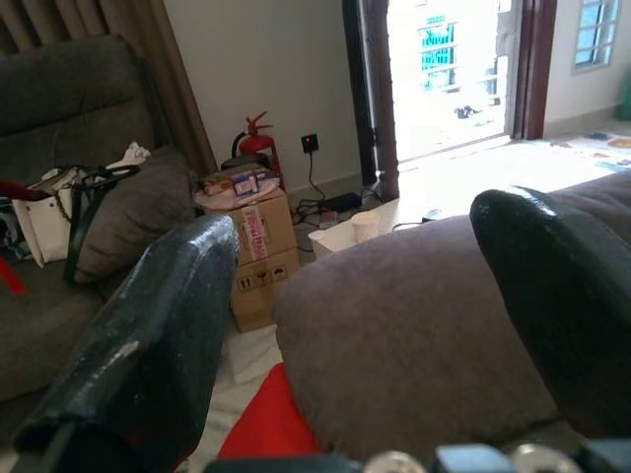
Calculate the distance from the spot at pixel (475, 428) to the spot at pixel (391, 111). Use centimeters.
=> approx 83.6 centimeters
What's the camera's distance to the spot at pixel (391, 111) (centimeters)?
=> That's 103.8 centimeters.
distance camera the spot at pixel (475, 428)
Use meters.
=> That's 0.374 meters.
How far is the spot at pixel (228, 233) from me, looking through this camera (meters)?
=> The camera is 0.095 meters from the spot at pixel (228, 233).
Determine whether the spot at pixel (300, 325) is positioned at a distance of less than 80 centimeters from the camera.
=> yes
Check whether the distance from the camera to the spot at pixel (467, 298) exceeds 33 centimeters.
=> yes
